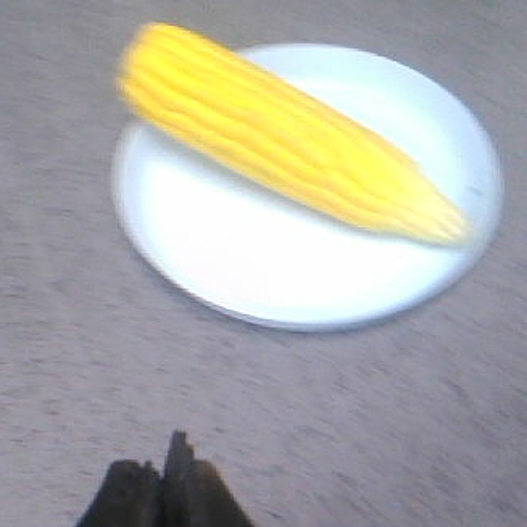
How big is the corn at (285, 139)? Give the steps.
True size ~ 18.7 cm
Opposite edges: (126, 52), (463, 237)
Apparent size = sqrt((463 - 126)**2 + (237 - 52)**2) = 384 px
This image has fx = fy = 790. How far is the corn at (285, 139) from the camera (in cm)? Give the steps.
Distance = focal length * true size / apparent size = 790 * 18.7 / 384 = 38.5 cm
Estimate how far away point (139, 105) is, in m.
0.400
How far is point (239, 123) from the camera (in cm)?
37.5
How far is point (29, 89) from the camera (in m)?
0.482
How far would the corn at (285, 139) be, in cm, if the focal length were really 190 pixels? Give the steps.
Distance = focal length * true size / apparent size = 190 * 18.7 / 384 = 9.3 cm
